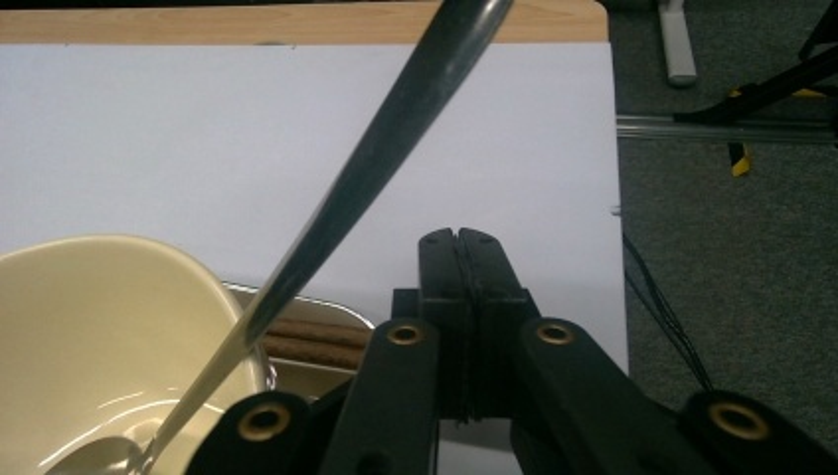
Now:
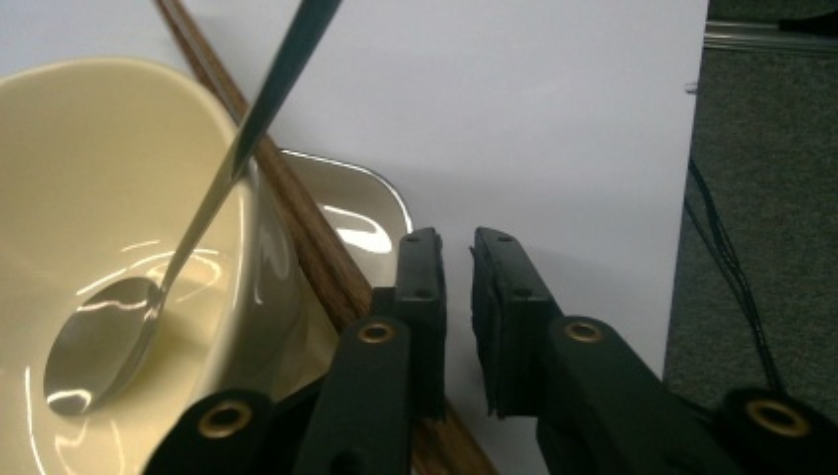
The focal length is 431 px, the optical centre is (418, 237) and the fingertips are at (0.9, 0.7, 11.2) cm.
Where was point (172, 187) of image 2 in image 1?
[158, 341]
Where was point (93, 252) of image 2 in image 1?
[67, 412]
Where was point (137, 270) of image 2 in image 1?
[112, 427]
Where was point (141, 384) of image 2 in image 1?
out of view
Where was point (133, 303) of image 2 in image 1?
[111, 464]
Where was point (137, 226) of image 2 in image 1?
[117, 381]
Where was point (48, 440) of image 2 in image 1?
out of view
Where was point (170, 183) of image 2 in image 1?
[156, 337]
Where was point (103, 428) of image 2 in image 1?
out of view
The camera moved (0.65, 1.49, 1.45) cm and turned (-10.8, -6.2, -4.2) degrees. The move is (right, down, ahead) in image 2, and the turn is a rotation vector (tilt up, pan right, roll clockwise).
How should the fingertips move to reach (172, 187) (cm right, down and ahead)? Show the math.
In image 1: (158, 341)
Lens distortion: small
Corrected for the turn = (158, 341) rotated by (10.8, 6.2, 4.2) degrees = (219, 238)
Parallax in y = 238 − 187 = 51 px
Pixels from centre = 238 − 237 = 1 px
Depth = (focal length × move down − pixels from centre × move ahead) / parallax = (431 × 1.49 − 1 × 1.45) / 51 = (642.19 − 1.45) / 51 = 640.74 / 51 = 12.6 cm
Right of the camera = (x − centre x) × depth / focal length = (172 − 418) × 12.6 / 431 = -7.2 cm
Down from the camera = (y − centre y) × depth / focal length = (187 − 237) × 12.6 / 431 = -1.5 cm
Offset = (right, down, depth) − fingertips = (-7.2, -1.5, 12.6) − (0.9, 0.7, 11.2) = (-8.1, -2.2, 1.4) cm
Between the fingers? no
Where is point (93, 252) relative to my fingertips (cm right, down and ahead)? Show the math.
In image 1: (67, 412)
Lens distortion: small
Corrected for the turn = (67, 412) rotated by (10.8, 6.2, 4.2) degrees = (145, 293)
Parallax in x = 145 − 93 = 52 px
Pixels from centre = 145 − 418 = -273 px
Depth = (focal length × move right − pixels from centre × move ahead) / parallax = (431 × 0.65 − (-273) × 1.45) / 52 = (280.15 − (-395.85)) / 52 = 676 / 52 = 13.0 cm
Right of the camera = (x − centre x) × depth / focal length = (93 − 418) × 13.0 / 431 = -9.8 cm
Down from the camera = (y − centre y) × depth / focal length = (252 − 237) × 13.0 / 431 = 0.5 cm
Offset = (right, down, depth) − fingertips = (-9.8, 0.5, 13.0) − (0.9, 0.7, 11.2) = (-10.7, -0.2, 1.8) cm
Between the fingers? no
